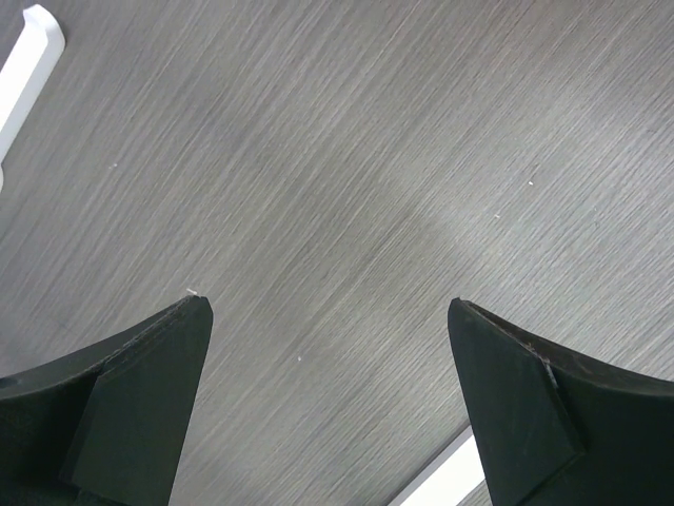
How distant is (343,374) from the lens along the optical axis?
356 mm

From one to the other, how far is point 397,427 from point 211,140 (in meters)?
0.299

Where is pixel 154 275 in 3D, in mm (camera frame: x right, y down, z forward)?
(-175, 19, 393)

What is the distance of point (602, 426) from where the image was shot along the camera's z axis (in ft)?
0.213

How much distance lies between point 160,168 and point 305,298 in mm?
185

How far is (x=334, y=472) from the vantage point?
1.188 ft

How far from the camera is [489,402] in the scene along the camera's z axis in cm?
11.1

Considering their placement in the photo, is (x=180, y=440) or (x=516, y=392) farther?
(x=180, y=440)

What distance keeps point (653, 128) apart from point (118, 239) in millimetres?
460

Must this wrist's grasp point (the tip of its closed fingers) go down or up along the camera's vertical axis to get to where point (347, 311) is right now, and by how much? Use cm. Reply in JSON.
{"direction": "down", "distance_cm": 2.9}

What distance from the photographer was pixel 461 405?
335mm

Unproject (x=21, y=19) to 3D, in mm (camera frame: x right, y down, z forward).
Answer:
(-319, -238, 414)

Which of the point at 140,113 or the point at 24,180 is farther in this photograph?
the point at 24,180

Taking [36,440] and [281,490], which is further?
[281,490]

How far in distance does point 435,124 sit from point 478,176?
0.053 metres

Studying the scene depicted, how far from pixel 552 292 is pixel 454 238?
84 millimetres

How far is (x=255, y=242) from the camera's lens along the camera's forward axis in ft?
1.207

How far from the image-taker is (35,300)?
427 millimetres

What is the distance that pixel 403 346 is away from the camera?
343 mm

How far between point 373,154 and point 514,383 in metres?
0.269

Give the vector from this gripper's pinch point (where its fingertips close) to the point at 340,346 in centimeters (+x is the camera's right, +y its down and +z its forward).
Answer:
(0.6, 6.0, 20.6)

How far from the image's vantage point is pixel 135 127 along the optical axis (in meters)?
0.390

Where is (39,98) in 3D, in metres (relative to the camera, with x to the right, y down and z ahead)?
(-0.302, -0.158, 0.413)

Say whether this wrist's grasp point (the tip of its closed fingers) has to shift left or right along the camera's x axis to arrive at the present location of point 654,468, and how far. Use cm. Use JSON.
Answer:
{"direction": "right", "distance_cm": 4.8}

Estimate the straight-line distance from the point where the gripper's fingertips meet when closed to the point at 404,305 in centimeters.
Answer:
20.2

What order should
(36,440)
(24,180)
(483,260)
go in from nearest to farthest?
(36,440), (483,260), (24,180)

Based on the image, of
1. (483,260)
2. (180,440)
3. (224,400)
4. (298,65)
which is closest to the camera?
(180,440)
